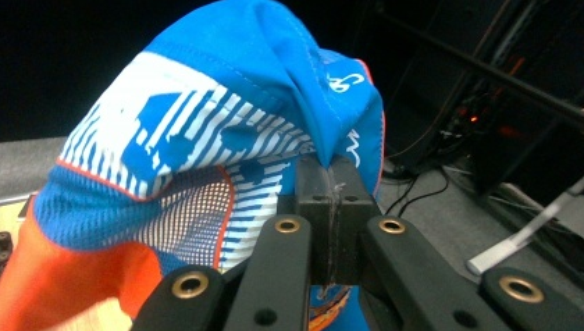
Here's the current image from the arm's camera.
Camera-wise, pixel (417,68) or pixel (509,205), which is closer? Answer in JSON. -> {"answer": "pixel (417,68)"}
What is the true 3D distance from pixel (474,96) to pixel (415,130) (meters)? Answer in JSON. -> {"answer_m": 0.56}
Compute the depth of pixel (36,150) in camera coordinates. In meters, please. Answer in JSON. -> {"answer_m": 1.25}
From where the camera is, is pixel (474,96) the more distant one compared to pixel (415,130)? Answer in JSON. -> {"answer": true}
Kindly provide the distance between pixel (509,205) and pixel (36,150). In meters, please. Answer in JSON. -> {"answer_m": 2.35}
What's the as-the-crow-flies distance from pixel (544,96) to pixel (417,68) (meters)? Answer in JSON. -> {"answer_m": 0.57}
Is pixel (544,96) nearer to the point the photo was taken from than pixel (576,192)? Answer in JSON. -> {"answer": true}
